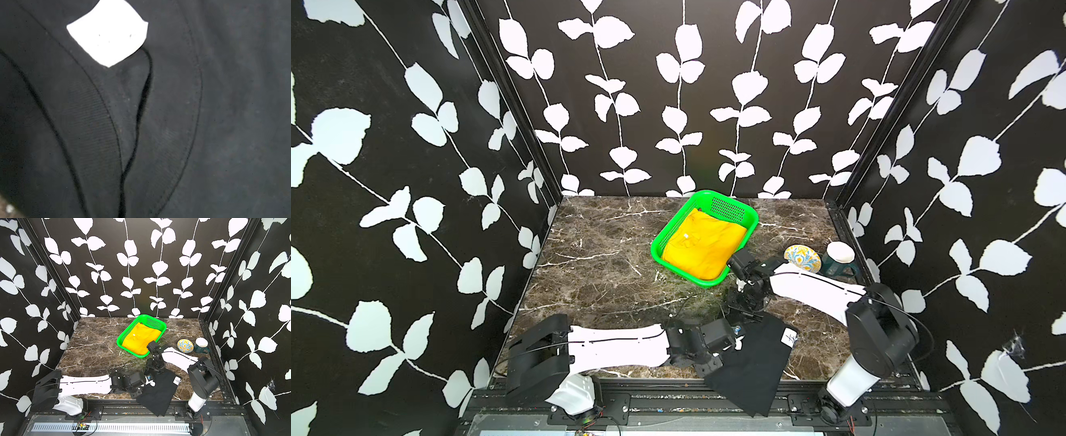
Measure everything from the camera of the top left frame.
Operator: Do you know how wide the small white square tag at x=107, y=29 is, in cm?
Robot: About 3.3 cm
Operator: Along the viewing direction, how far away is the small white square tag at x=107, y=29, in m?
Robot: About 0.136 m
